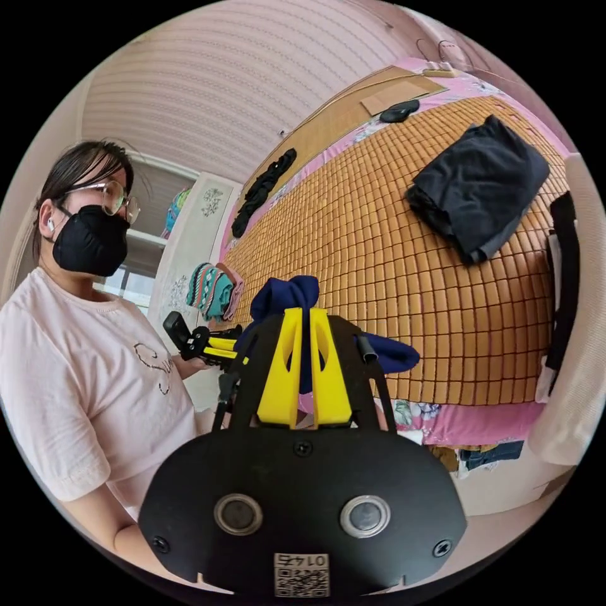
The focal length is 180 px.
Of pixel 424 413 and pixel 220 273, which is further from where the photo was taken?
pixel 220 273

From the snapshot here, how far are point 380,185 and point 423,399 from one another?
0.52 meters

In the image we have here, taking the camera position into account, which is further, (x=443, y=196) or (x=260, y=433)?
(x=443, y=196)

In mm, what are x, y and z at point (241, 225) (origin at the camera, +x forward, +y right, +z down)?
(1144, -456, -599)

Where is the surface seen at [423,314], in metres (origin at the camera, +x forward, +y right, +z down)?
(0.280, 0.217, 0.010)

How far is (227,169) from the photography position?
4.802ft

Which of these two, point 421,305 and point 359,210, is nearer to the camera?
point 421,305

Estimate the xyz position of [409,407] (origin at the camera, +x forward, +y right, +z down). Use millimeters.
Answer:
(265, 196, 184)

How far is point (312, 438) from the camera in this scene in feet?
0.15

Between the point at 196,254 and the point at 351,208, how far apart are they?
1.47 meters

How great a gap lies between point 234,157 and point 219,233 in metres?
0.85

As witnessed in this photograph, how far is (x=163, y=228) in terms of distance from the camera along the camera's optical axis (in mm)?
1504

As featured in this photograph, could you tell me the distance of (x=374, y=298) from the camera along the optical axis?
1.185 feet

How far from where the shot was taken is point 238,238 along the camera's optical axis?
124.3 centimetres

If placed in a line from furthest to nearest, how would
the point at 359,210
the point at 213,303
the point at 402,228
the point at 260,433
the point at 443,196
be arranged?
the point at 213,303
the point at 359,210
the point at 402,228
the point at 443,196
the point at 260,433

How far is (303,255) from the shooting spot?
579 mm

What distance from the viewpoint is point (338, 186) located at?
51.1 centimetres

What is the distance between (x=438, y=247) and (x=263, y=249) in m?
0.74

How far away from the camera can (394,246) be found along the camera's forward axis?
13.49 inches

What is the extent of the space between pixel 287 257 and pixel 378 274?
386mm

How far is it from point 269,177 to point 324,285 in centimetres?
96.9

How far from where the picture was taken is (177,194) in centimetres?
143.3

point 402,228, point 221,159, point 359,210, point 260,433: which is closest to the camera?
point 260,433
